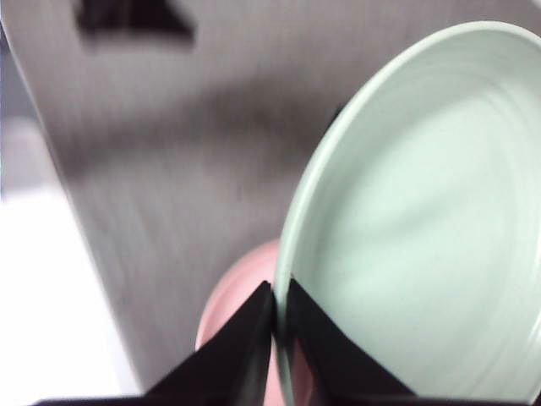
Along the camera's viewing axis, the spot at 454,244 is 0.17 m out.
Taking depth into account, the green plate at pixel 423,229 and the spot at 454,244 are 0.02 m apart.
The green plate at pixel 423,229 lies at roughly 0.16 m from the camera.
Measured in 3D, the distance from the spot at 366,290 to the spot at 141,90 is 0.39 m.
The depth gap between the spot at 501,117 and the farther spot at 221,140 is 0.27 m.
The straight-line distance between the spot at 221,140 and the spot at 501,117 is 0.31 m.
